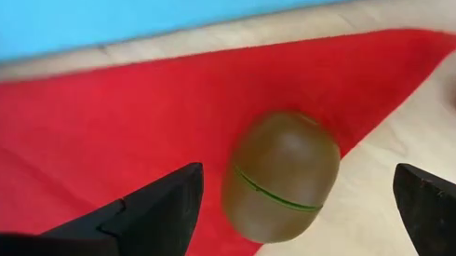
Find the true width of the brown fruit.
A: 10.1 cm
B: 48.2 cm
C: 4.6 cm
D: 22.1 cm

C

How far back from the lens is the brown fruit?
A: 17.6 cm
B: 12.3 cm
C: 8.6 cm

B

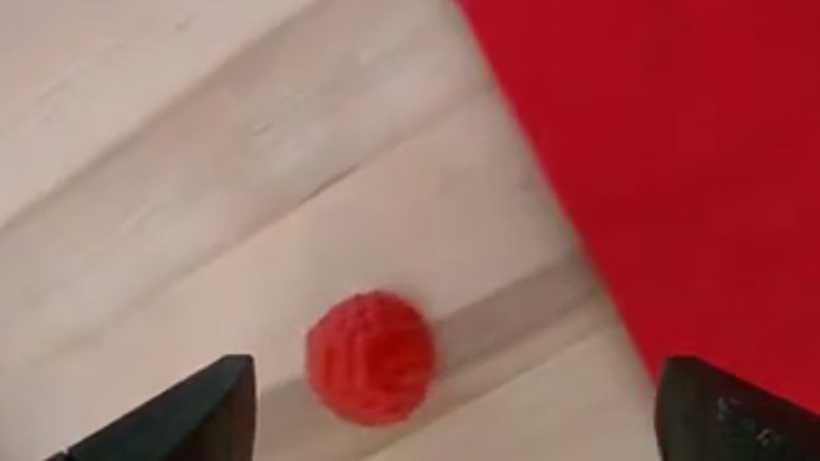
Find the true width of the small red berry.
A: 1.0 cm
B: 4.9 cm
C: 2.3 cm

C

How far back from the lens is the small red berry?
A: 21.6 cm
B: 13.1 cm
C: 7.9 cm

B

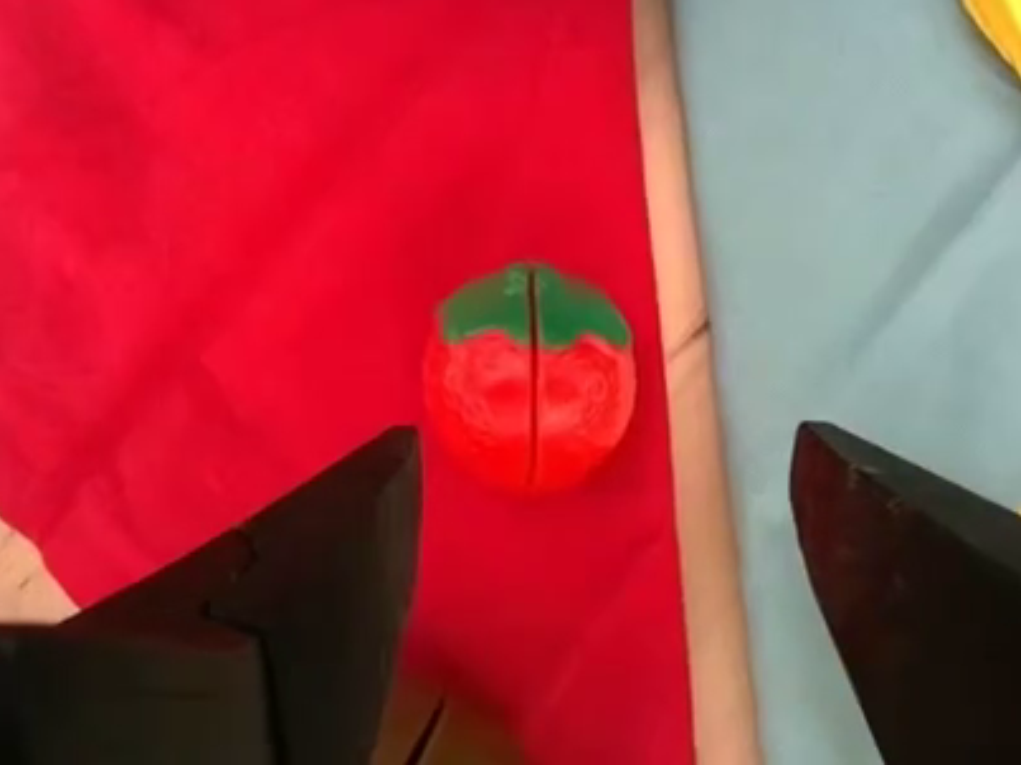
Find the true width of the small red plastic strawberry.
A: 8.9 cm
B: 4.0 cm

B

How far back from the lens is the small red plastic strawberry?
A: 7.1 cm
B: 15.3 cm

B

